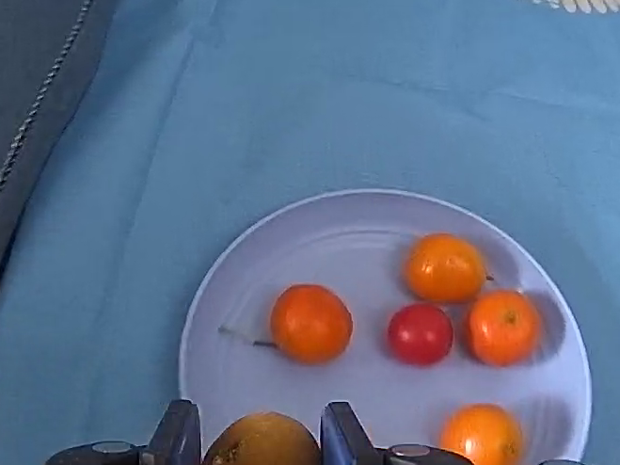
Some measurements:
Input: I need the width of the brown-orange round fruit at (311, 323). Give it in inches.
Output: 1.5 in.
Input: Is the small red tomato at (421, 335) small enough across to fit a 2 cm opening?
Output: Nope.
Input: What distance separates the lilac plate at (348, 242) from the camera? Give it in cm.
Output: 35.3 cm.
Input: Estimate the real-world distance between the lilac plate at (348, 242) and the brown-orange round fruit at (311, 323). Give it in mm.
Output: 61 mm.
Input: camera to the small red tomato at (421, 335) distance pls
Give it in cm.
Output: 31.5 cm.
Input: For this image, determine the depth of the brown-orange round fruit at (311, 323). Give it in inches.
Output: 12.2 in.
